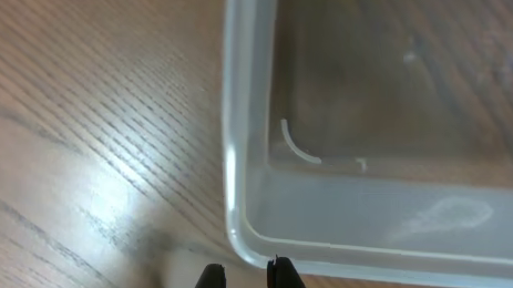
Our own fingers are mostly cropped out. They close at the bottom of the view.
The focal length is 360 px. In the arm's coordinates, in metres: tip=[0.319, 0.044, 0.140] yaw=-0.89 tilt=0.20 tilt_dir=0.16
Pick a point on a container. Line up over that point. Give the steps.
Container: at (418, 88)
Going straight down, the gripper lands at: (237, 135)
Gap right in the picture ≈ 0.122 m
Gap up in the picture ≈ 0.033 m
Picture right, in the arm's axes = (cos(yaw), sin(yaw)) = (cos(-0.89), sin(-0.89)) = (0.629, -0.777)
Picture up, in the arm's axes = (-sin(yaw), cos(yaw)) = (0.777, 0.629)
Move = gap right × picture right + gap up × picture up = 0.122 × (0.629, -0.777) + 0.033 × (0.777, 0.629) = (0.102, -0.074) m
New position = tip + move = (0.319, 0.044) + (0.102, -0.074) = (0.421, -0.030) m
Distance to move = √(0.102² + (-0.074)²) = 0.126 m
Lined up before moving (within 0.02 m)? 0.126 ≥ 0.02, so no
